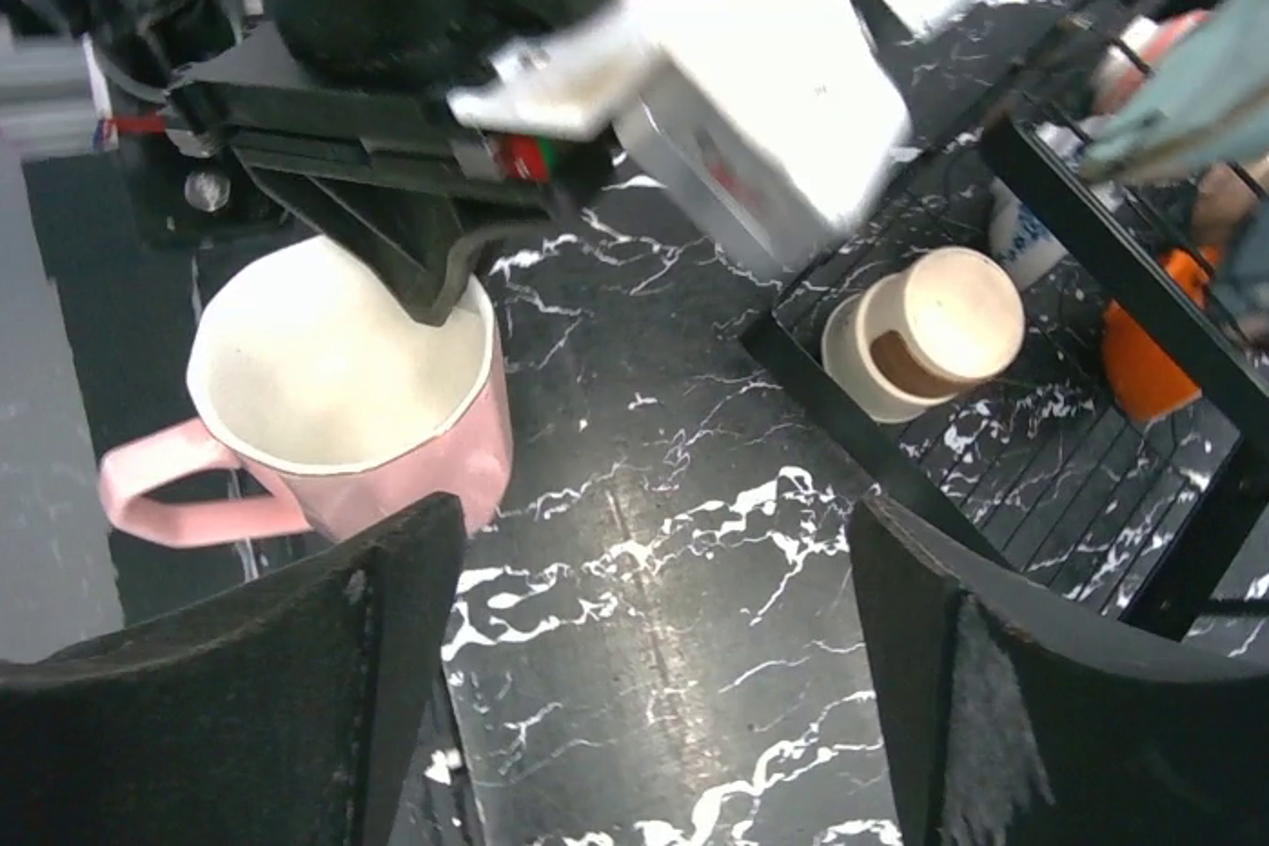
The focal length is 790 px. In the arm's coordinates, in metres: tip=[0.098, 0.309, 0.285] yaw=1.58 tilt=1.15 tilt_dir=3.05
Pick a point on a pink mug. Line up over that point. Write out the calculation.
Pink mug: at (349, 396)
Spot straight below the gripper: (559, 590)
Offset right in the picture ≈ -0.081 m
Offset up in the picture ≈ 0.057 m
Picture right, in the arm's axes = (cos(yaw), sin(yaw)) = (cos(1.58), sin(1.58)) = (-0.009, 1.000)
Picture up, in the arm's axes = (-sin(yaw), cos(yaw)) = (-1.000, -0.009)
Move = offset right · picture right + offset up · picture up = -0.081 · (-0.009, 1.000) + 0.057 · (-1.000, -0.009) = (-0.056, -0.082) m
New position = tip + move = (0.098, 0.309) + (-0.056, -0.082) = (0.042, 0.227) m
Distance to move = √((-0.056)² + (-0.082)²) = 0.099 m
Lined up before moving (within 0.02 m)? 0.099 ≥ 0.02, so no
